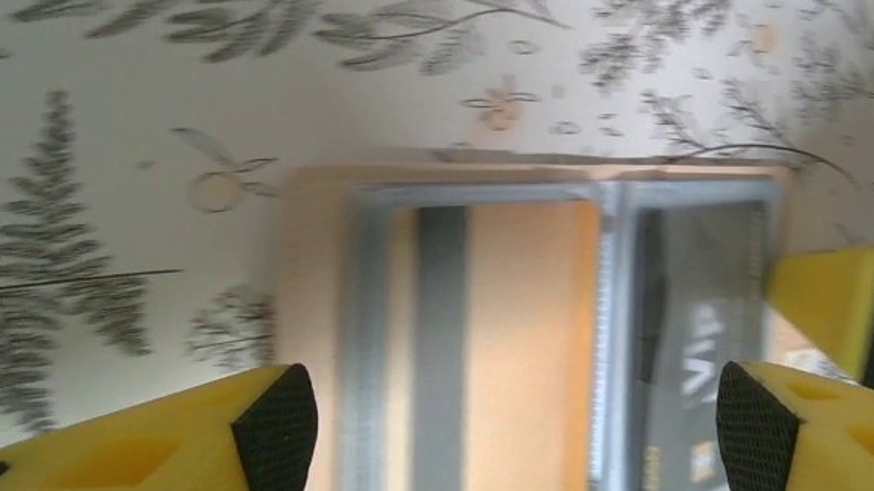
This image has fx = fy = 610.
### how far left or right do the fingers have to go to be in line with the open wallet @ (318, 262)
Left: 41mm.

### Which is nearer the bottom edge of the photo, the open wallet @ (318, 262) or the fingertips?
The fingertips.

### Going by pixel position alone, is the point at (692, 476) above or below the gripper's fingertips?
Below.

